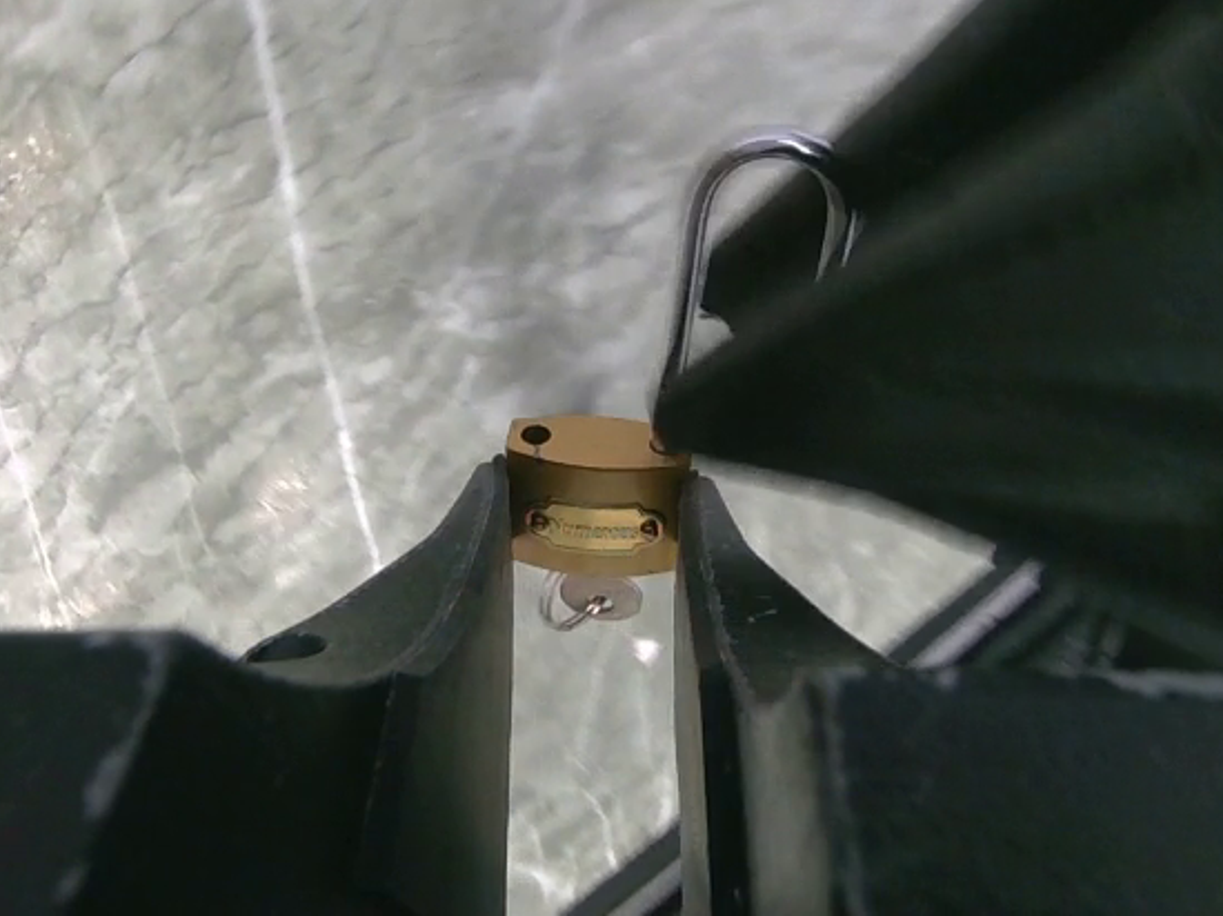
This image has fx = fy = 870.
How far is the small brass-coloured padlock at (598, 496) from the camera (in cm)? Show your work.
True span ≈ 2.7 cm
Opposite edges: (598, 416), (598, 574)
Span in the image = 574 - 416 = 158 px
Distance from the camera = focal length * true span / span in the image = 870 * 2.7 / 158 = 14.9 cm
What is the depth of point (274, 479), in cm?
23.6
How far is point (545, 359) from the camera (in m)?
0.258
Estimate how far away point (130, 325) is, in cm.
21.3
